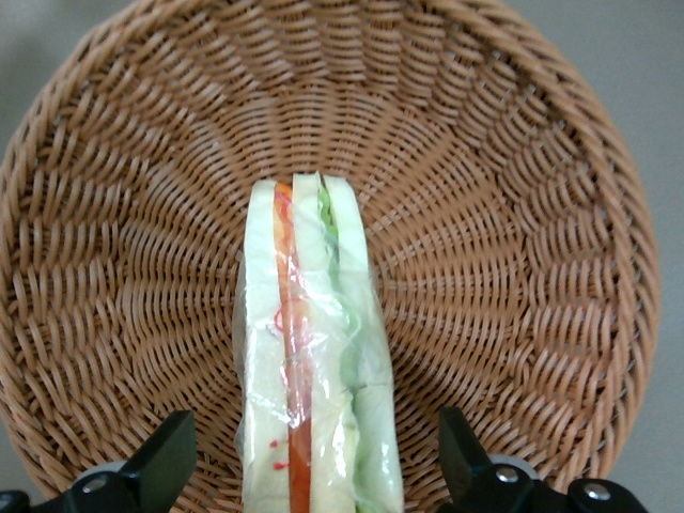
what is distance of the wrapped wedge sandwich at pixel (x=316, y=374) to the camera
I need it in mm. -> Close to 129 millimetres.
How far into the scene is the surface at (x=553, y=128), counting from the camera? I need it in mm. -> Approximately 178 millimetres.
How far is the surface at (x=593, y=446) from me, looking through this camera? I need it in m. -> About 0.170 metres.
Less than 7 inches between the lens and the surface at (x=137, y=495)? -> Yes
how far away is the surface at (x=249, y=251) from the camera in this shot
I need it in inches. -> 5.9 inches or so.
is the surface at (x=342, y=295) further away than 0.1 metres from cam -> Yes
